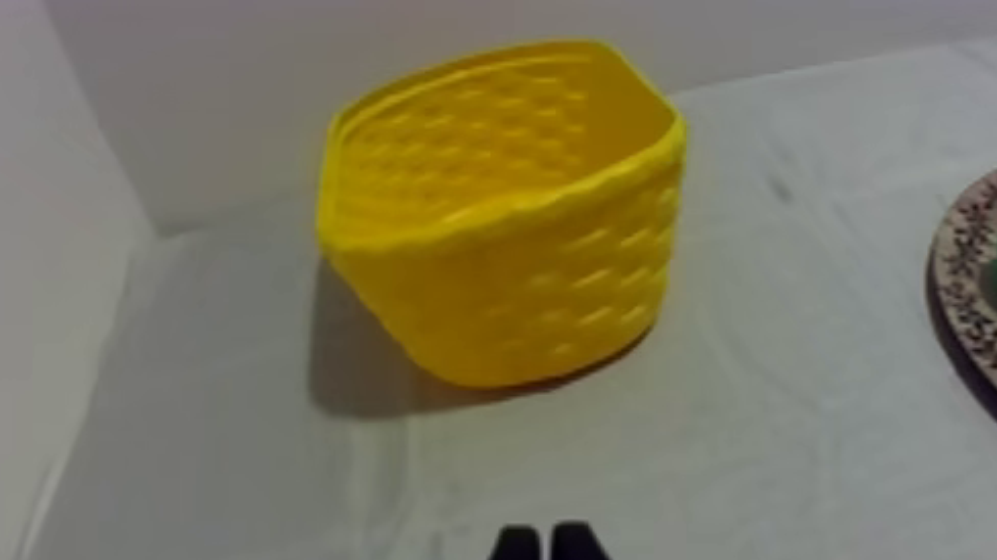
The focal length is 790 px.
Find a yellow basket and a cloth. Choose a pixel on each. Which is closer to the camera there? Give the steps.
Yellow basket: at (501, 162), depth ≈ 56.1 cm
Cloth: at (834, 522), depth ≈ 31.8 cm
Depths: 31.8 < 56.1
Closer: cloth
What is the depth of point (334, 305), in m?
0.539
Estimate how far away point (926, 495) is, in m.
0.313
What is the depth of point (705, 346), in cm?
41.8
